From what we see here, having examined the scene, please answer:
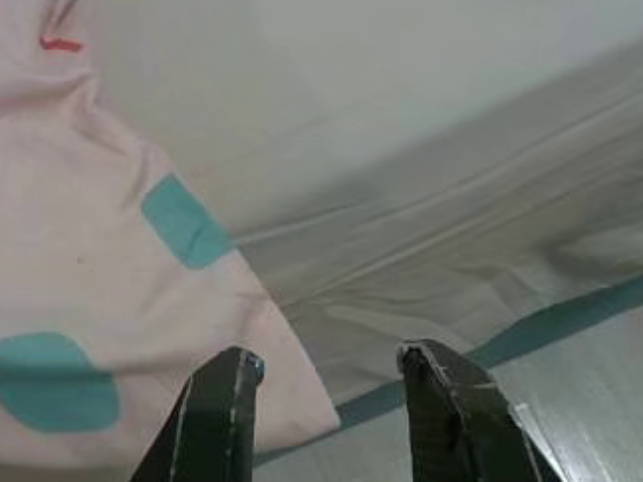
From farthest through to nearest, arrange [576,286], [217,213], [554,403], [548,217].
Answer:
[554,403], [576,286], [548,217], [217,213]

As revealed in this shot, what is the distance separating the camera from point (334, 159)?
31.5 cm

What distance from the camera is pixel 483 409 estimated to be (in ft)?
0.290

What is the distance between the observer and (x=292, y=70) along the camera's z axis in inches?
12.72

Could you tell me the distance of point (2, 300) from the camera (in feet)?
0.702

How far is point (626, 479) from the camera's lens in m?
0.683

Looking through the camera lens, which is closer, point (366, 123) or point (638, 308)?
point (366, 123)

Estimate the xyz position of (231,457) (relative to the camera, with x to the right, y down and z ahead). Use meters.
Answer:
(-0.009, 0.022, 0.082)

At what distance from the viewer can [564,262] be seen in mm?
480

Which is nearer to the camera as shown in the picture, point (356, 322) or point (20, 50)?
point (20, 50)

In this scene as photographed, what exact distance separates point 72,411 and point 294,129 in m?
0.141

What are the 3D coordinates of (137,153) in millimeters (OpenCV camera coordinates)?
(-57, -27, 249)

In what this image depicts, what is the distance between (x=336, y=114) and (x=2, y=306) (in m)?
0.155

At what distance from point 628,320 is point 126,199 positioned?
607mm

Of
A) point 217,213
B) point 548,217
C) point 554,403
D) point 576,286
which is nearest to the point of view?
point 217,213

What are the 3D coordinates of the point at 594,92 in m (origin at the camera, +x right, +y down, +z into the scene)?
(0.109, -0.060, 0.332)

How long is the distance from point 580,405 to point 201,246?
55.5 cm

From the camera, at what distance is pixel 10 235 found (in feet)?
0.726

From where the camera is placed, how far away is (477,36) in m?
0.327

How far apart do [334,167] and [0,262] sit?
0.457 feet

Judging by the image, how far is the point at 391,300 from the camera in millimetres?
402

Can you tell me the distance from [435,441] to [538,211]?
0.308 metres
